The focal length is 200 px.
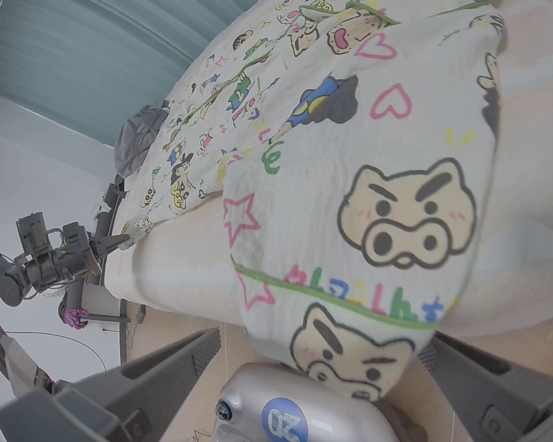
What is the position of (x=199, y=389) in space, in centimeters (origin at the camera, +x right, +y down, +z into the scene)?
(-42.2, 83.1, 80.0)

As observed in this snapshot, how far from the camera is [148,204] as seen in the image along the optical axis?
34.8cm

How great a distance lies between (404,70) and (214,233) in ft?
0.55

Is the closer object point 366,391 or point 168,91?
point 366,391

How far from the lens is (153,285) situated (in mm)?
276

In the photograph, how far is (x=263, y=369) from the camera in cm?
33.6

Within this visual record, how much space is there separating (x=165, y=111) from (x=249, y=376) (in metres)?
0.99

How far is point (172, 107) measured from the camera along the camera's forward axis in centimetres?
77.0

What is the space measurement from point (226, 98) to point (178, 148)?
0.14m

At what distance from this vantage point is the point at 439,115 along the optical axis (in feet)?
0.19

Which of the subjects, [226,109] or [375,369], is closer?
[375,369]

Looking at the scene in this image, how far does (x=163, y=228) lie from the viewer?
270 millimetres

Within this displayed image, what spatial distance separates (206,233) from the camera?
17.7 cm

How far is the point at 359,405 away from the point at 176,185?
39.2 cm

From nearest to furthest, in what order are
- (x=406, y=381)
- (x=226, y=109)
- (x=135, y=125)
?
(x=226, y=109)
(x=406, y=381)
(x=135, y=125)

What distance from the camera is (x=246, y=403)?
0.30 meters

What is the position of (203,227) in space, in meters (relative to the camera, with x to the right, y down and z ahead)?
(-0.068, 0.006, 0.184)

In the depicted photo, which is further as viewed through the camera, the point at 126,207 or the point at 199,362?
the point at 126,207

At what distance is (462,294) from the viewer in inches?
2.01

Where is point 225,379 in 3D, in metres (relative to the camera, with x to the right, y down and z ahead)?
(-0.236, 0.652, 0.694)

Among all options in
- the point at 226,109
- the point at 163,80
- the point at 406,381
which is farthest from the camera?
the point at 163,80

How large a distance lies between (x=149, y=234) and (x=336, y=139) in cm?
34.0
